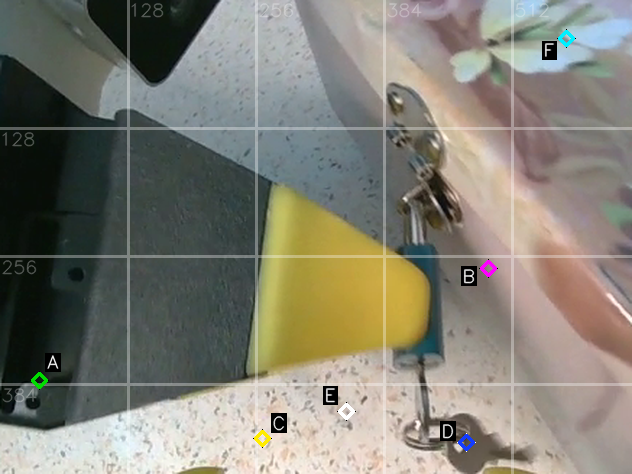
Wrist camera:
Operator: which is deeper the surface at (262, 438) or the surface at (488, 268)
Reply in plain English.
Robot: The surface at (262, 438) sits farther back.
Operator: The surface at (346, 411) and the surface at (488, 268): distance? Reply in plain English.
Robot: I'd say 12.1 cm.
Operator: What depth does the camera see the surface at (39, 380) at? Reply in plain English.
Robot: I'd estimate 11.2 cm.
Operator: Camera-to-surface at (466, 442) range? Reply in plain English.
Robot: Around 19.3 cm.
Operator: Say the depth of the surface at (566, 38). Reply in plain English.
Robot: Around 10.5 cm.
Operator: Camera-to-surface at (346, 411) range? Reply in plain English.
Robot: 22.3 cm, roughly.
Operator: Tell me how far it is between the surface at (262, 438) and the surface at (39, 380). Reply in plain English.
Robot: Somewhere around 14.0 cm.
